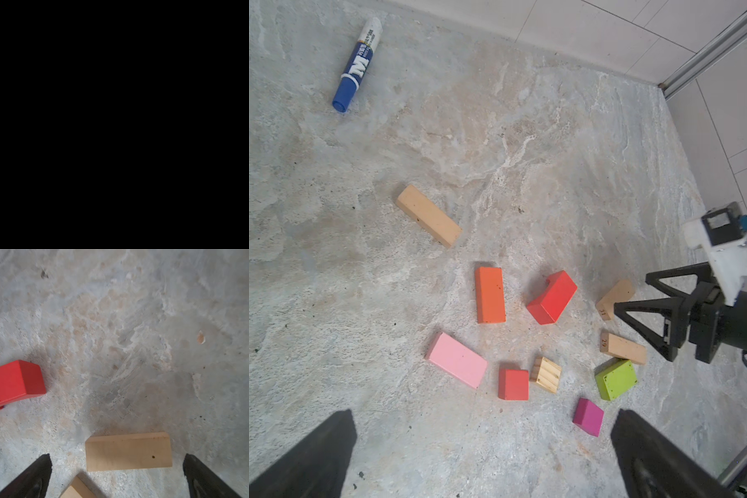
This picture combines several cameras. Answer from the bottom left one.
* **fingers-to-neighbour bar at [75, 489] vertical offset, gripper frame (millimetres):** 51 down
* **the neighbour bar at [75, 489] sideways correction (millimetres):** 36 to the left
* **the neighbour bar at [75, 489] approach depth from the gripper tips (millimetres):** 12
